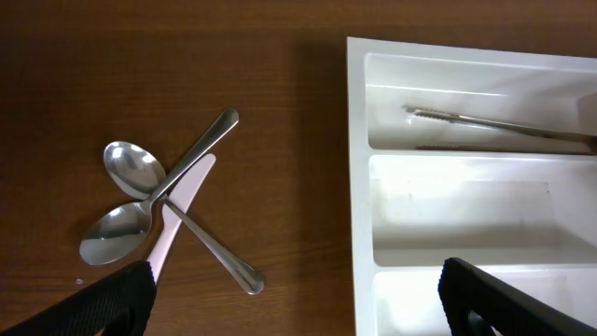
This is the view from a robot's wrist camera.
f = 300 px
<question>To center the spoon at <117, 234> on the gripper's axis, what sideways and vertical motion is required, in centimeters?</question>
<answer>Move 16.0 centimeters left and 9.7 centimeters down.</answer>
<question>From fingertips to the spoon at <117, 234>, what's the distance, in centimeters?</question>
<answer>Something like 23.4 centimeters.</answer>
